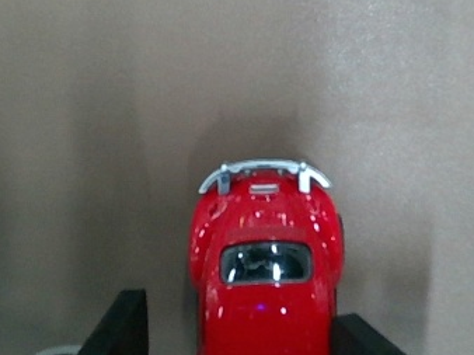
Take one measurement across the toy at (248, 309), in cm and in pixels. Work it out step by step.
Real size ≈ 3.3 cm
Endpoints: (199, 309), (335, 309)
Size in pixels = 335 − 199 = 136 px
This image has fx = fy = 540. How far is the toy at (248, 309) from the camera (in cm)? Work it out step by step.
Depth = focal length × real size / size in pixels = 540 × 3.3 / 136 = 13.1 cm
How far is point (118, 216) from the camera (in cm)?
17.4
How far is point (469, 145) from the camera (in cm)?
17.6
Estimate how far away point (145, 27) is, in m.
0.169
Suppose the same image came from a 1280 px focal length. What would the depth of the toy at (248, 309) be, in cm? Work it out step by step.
Depth = focal length × real size / size in pixels = 1280 × 3.3 / 136 = 31.1 cm
